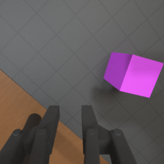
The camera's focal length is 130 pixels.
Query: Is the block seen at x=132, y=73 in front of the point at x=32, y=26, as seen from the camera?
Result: Yep.
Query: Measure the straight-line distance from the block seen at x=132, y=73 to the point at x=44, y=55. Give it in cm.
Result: Looks like 12.7 cm.
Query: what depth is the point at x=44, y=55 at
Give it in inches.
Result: 7.9 in.
